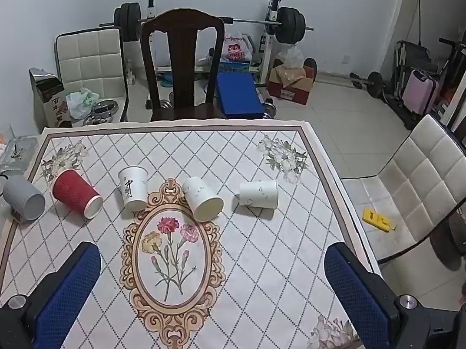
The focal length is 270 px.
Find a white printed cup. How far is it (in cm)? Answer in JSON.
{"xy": [206, 204], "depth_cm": 56.1}
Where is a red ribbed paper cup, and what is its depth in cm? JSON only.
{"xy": [73, 190], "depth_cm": 54.6}
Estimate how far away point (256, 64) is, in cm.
232.7
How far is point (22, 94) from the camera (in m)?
0.962
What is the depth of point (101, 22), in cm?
194.3
